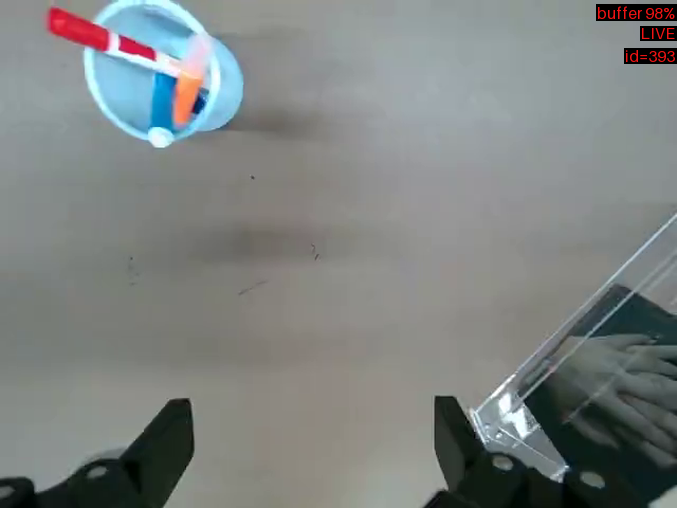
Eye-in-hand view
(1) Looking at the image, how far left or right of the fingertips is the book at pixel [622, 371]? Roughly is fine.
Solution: right by 27 cm
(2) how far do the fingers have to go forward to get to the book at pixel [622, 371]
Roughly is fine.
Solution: 22 cm
